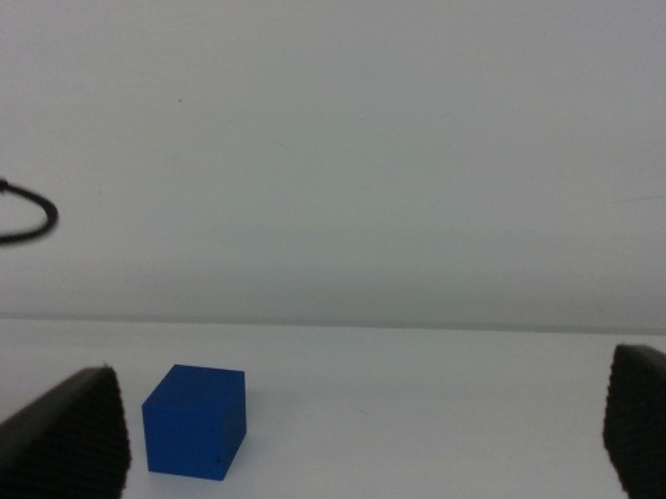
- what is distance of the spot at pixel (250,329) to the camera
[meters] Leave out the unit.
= 0.606
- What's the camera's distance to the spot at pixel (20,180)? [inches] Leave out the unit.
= 24.0
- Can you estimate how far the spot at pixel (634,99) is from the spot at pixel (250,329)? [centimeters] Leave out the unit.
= 41.4
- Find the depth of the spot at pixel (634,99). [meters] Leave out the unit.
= 0.568
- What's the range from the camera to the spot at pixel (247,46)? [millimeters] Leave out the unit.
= 558
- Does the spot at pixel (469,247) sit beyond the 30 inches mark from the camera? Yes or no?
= no
